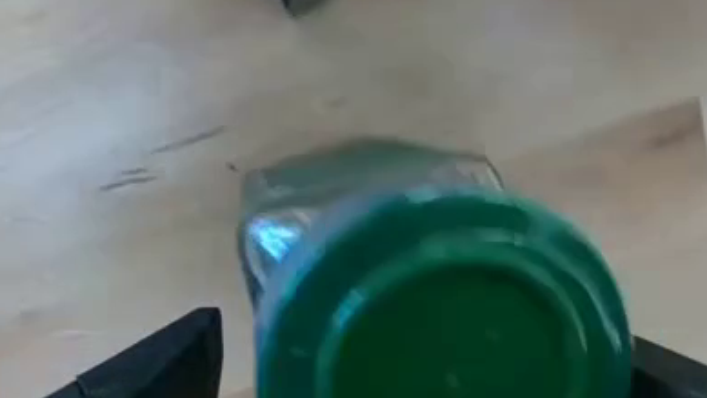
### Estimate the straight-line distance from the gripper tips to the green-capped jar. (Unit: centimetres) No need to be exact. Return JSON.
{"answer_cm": 4}

